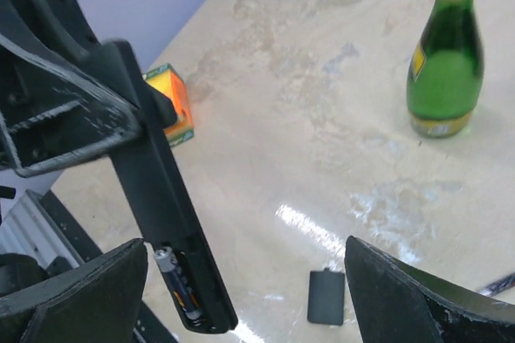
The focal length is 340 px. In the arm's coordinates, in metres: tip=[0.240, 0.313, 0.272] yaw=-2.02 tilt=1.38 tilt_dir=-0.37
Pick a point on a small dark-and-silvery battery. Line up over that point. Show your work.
Small dark-and-silvery battery: pixel (166, 259)
Going straight down, the gripper lands at: (342, 326)
Offset right in the picture ≈ -0.044 m
Offset up in the picture ≈ 0.001 m
Picture right, in the arm's axes = (cos(yaw), sin(yaw)) = (cos(-2.02), sin(-2.02)) = (-0.434, -0.901)
Picture up, in the arm's axes = (-sin(yaw), cos(yaw)) = (0.901, -0.434)
Move = offset right * picture right + offset up * picture up = -0.044 * (-0.434, -0.901) + 0.001 * (0.901, -0.434) = (0.020, 0.039) m
Target = tip + move = (0.240, 0.313) + (0.020, 0.039) = (0.260, 0.352) m
Length of the move = sqrt(0.020^2 + 0.039^2) = 0.044 m
Lined up before the move (within 0.02 m)? 0.044 >= 0.02, so no
